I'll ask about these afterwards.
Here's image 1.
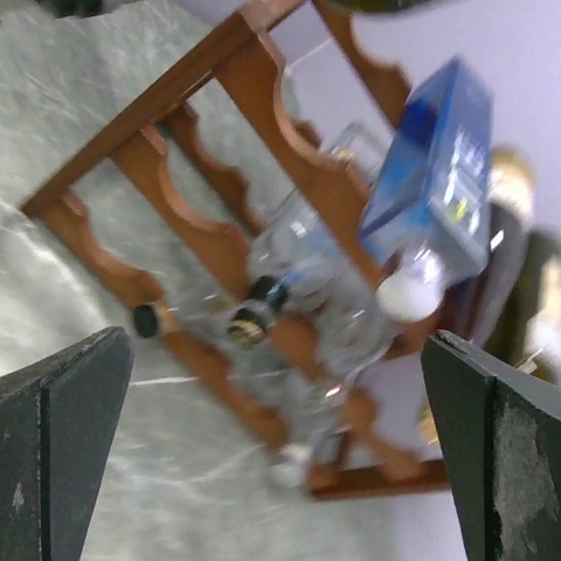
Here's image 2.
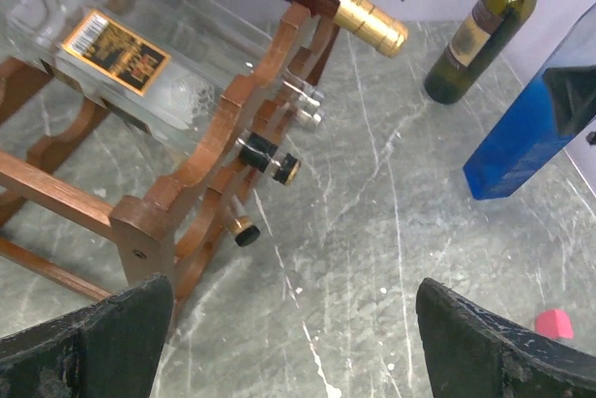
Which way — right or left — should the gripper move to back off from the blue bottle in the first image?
left
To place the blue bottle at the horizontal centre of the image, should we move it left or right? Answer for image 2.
left
